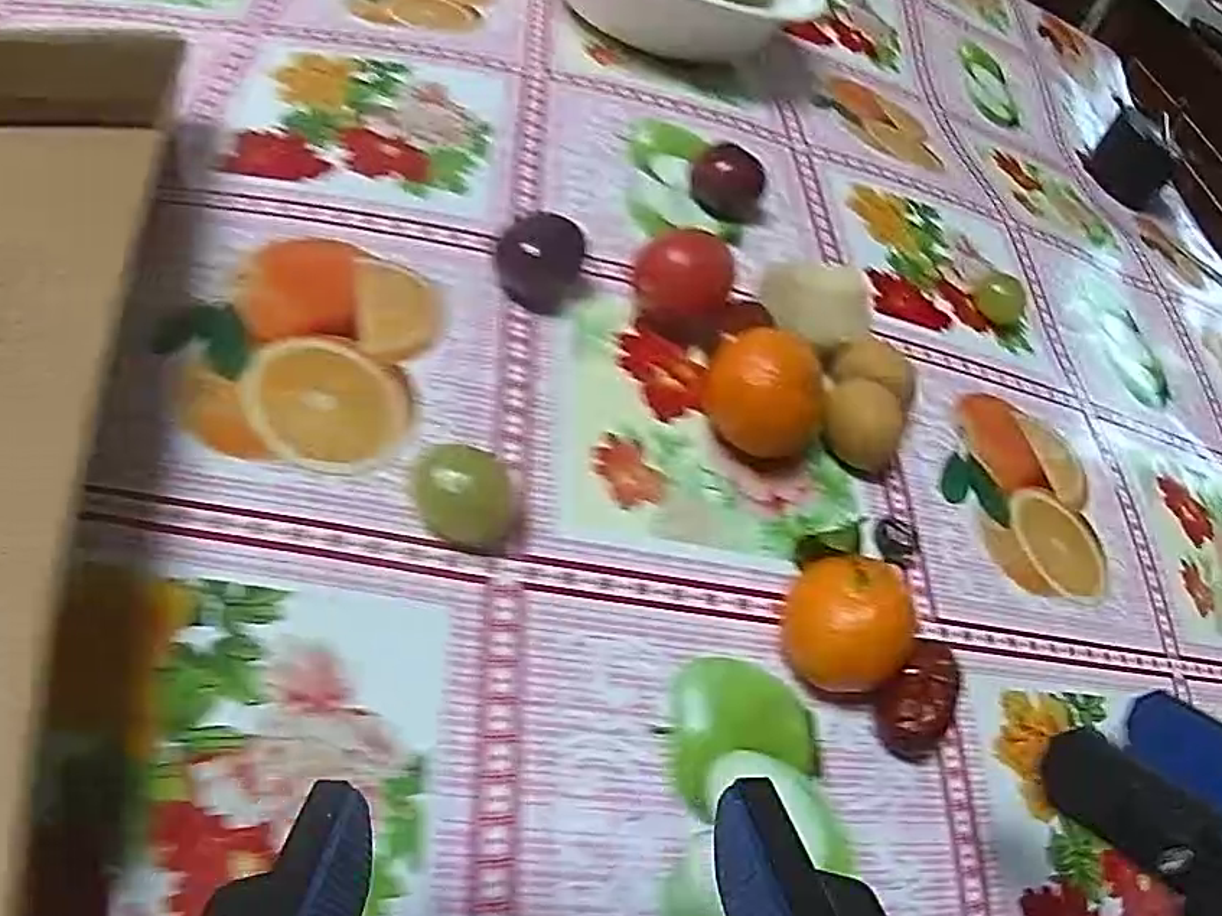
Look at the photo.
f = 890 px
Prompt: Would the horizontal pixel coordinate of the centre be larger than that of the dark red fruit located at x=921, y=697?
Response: no

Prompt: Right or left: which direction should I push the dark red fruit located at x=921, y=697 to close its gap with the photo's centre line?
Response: left

